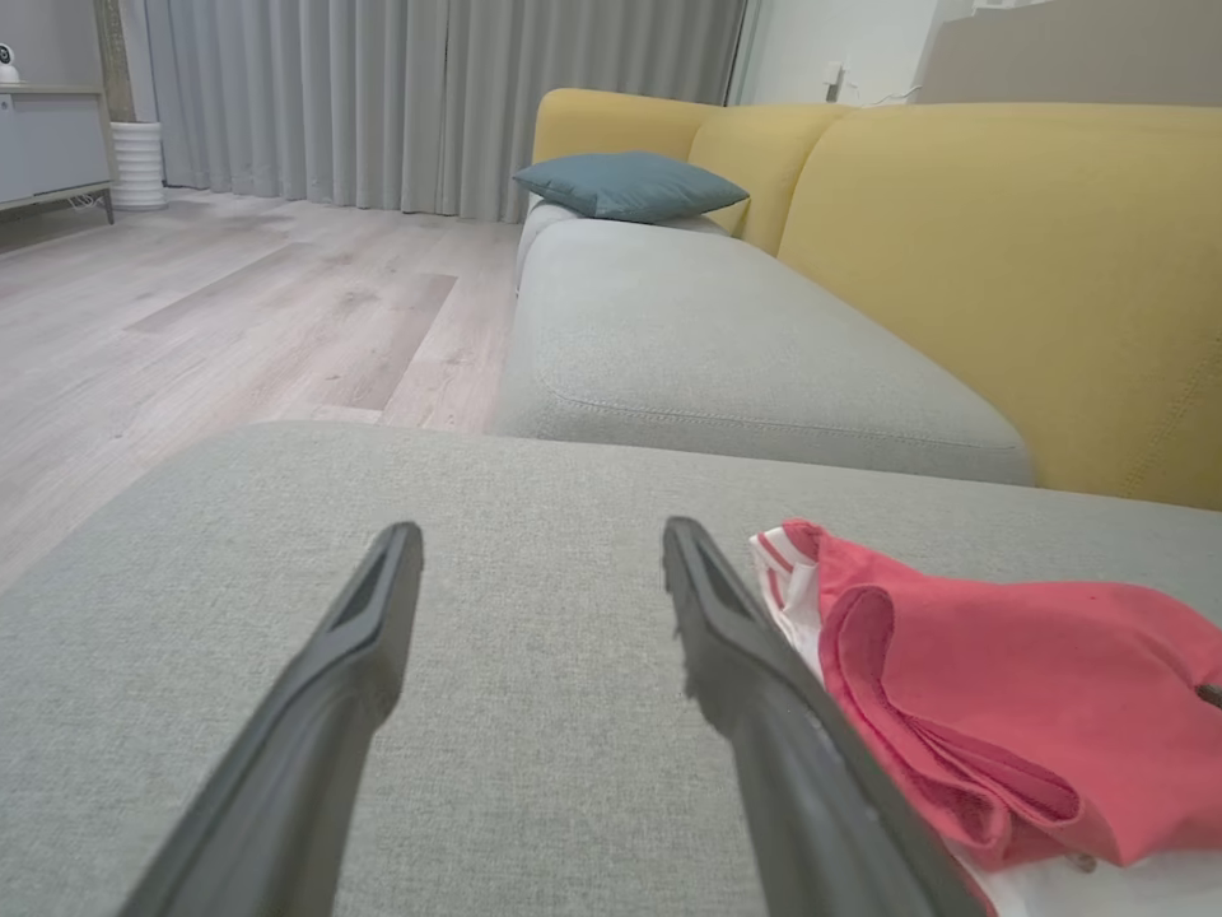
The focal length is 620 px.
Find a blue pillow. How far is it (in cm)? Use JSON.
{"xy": [615, 186], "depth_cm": 156.7}
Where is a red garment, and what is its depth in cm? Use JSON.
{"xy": [1050, 743], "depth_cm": 21.0}
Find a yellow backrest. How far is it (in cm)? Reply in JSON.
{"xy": [1095, 250], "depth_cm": 64.1}
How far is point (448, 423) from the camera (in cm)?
126.8
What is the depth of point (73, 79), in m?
2.58
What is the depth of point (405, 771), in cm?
21.1
